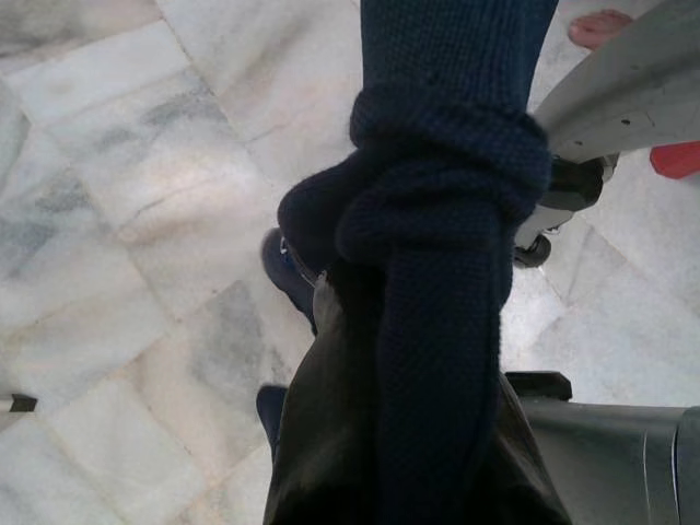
1. How much distance separates the camera from the spot at column 144, row 105?
A: 31 inches
B: 15 inches
C: 22 inches
A: 31 inches
2. The spot at column 65, row 452 is how far from the camera?
A: 16 inches
B: 5 inches
C: 9 inches
D: 28 inches
D: 28 inches
3. What's the camera depth reading for the spot at column 147, row 170?
A: 55 inches
B: 30 inches
B: 30 inches
4. Compute the depth of the spot at column 642, row 241 in camera coordinates.
A: 65 inches
B: 31 inches
C: 135 inches
B: 31 inches
5. Find the depth of the spot at column 186, row 300.
A: 29 inches
B: 64 inches
C: 95 inches
D: 43 inches
A: 29 inches
6. i need the depth for the spot at column 599, row 91
A: 17 inches
B: 12 inches
B: 12 inches
7. Any idea how far the spot at column 642, row 241 is from the spot at column 147, row 170?
A: 98 inches
B: 21 inches
C: 36 inches
D: 59 inches
C: 36 inches
